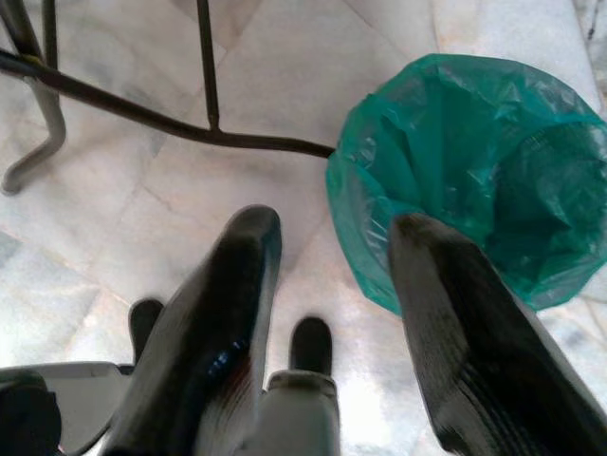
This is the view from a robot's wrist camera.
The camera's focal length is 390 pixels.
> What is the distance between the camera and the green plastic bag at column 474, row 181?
The camera is 53.8 cm from the green plastic bag at column 474, row 181.
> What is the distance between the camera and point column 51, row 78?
The camera is 39.6 cm from point column 51, row 78.
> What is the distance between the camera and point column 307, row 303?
The camera is 65.1 cm from point column 307, row 303.
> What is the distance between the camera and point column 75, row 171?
The camera is 70.5 cm from point column 75, row 171.
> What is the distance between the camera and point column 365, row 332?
The camera is 63.9 cm from point column 365, row 332.
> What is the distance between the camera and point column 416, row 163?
The camera is 43.8 cm from point column 416, row 163.
